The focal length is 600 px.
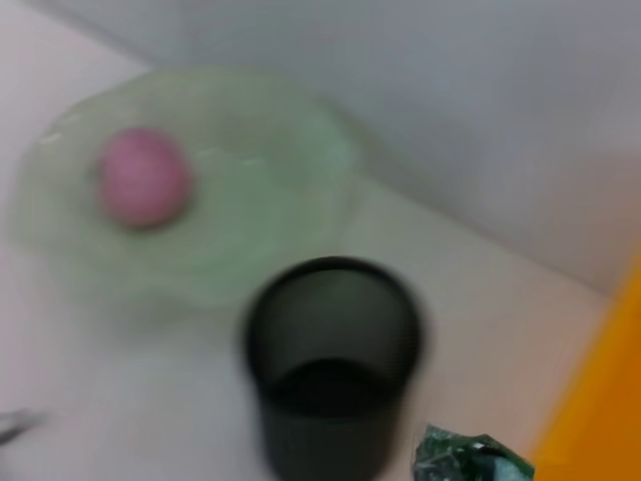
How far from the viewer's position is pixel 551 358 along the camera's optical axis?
0.384 meters

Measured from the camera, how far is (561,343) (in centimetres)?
39.1

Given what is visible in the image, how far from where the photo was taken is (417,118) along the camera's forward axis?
392mm

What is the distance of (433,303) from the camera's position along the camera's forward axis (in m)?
0.410

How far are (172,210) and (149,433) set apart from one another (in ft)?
0.536

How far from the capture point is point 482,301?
41.1 centimetres

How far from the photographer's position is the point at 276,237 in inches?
17.29

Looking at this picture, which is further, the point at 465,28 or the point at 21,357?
the point at 21,357

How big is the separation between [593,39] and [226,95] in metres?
0.270

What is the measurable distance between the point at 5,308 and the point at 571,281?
0.382m

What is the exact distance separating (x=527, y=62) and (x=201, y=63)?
0.892ft

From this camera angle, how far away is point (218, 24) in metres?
0.446

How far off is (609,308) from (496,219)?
0.309 feet

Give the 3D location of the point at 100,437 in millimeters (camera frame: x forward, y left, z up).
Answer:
(348, 129, -111)

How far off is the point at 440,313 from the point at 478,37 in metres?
0.175

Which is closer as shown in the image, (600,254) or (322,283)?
(322,283)

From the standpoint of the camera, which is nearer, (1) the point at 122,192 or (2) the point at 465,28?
(2) the point at 465,28

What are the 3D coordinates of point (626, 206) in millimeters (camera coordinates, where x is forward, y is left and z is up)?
(349, -171, 20)

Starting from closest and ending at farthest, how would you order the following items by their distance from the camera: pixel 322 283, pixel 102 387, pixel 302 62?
pixel 322 283 < pixel 102 387 < pixel 302 62

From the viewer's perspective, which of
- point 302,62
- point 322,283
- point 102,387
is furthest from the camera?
point 302,62

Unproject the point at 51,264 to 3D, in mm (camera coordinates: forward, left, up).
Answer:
(425, 192, -15)

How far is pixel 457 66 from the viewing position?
34.9cm

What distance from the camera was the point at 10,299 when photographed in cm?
40.9
